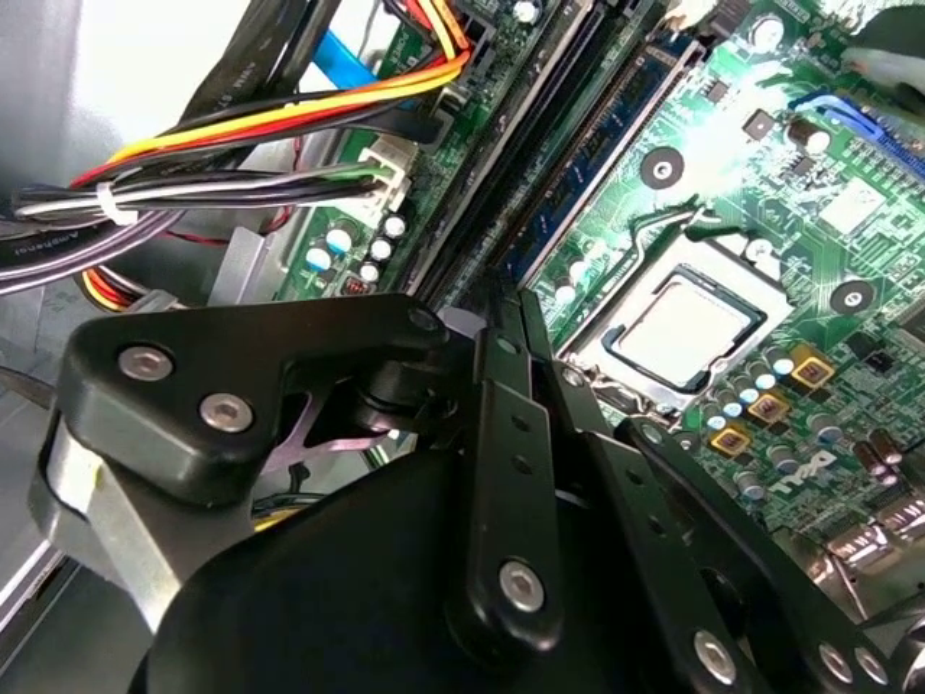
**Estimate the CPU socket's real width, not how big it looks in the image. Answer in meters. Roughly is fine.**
0.06 m

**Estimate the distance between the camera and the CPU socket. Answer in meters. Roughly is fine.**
0.18 m

